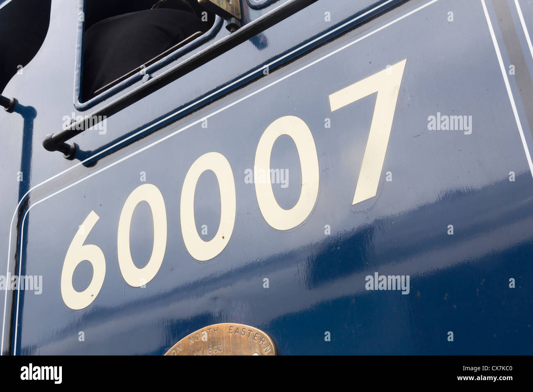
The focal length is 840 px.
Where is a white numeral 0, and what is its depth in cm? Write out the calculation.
Position in the image: (307, 173)
Edge pixels: (285, 229), (290, 115)
Apparent size = sqrt((290 - 285)**2 + (229 - 115)**2) = 114 px
Real size ~ 27.0 cm
Depth = focal length * real size / apparent size = 840 * 27.0 / 114 = 198.9 cm
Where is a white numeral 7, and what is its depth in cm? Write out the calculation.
Position in the image: (378, 125)
Edge pixels: (365, 199), (379, 71)
Apparent size = sqrt((379 - 365)**2 + (199 - 71)**2) = 129 px
Real size ~ 28.8 cm
Depth = focal length * real size / apparent size = 840 * 28.8 / 129 = 187.5 cm
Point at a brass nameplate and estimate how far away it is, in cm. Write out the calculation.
Position in the image: (224, 342)
Edge pixels: (167, 351), (271, 340)
Apparent size = sqrt((271 - 167)**2 + (351 - 340)**2) = 105 px
Real size ~ 25.0 cm
Depth = focal length * real size / apparent size = 840 * 25.0 / 105 = 200.0 cm
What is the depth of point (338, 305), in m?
1.85
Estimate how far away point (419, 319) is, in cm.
173.2
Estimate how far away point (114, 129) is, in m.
2.52
